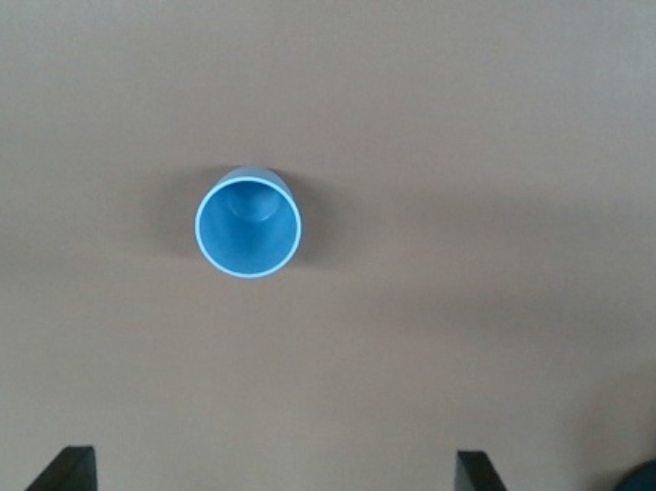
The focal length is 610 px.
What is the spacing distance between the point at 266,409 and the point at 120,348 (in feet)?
0.522

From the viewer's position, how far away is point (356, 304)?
1.935 ft

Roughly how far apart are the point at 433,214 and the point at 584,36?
0.651ft

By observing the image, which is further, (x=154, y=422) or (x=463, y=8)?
(x=154, y=422)

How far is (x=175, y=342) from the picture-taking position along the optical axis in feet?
1.964

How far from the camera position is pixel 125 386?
2.010ft

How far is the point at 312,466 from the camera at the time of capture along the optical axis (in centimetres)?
64.7

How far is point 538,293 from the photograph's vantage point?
1.936 feet

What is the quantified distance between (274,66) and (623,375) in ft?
1.509

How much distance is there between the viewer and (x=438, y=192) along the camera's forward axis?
558 mm

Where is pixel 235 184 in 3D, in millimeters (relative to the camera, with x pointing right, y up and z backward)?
(-83, 54, -546)

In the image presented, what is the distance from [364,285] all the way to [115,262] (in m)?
0.236

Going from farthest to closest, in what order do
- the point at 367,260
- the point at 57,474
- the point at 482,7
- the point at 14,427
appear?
the point at 14,427
the point at 367,260
the point at 482,7
the point at 57,474

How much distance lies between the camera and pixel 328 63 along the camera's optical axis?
1.708 ft

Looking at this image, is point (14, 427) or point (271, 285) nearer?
point (271, 285)

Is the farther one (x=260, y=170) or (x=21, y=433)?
(x=21, y=433)

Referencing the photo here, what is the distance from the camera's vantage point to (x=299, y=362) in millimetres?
608

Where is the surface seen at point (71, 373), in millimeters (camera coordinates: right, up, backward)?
(-258, -129, -607)

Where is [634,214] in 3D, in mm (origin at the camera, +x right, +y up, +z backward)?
(286, 29, -568)

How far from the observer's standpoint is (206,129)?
1.757 ft

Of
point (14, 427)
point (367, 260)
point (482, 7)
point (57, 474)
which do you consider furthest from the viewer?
point (14, 427)

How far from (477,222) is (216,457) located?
36.2 cm

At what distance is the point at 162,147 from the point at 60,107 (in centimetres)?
9.4
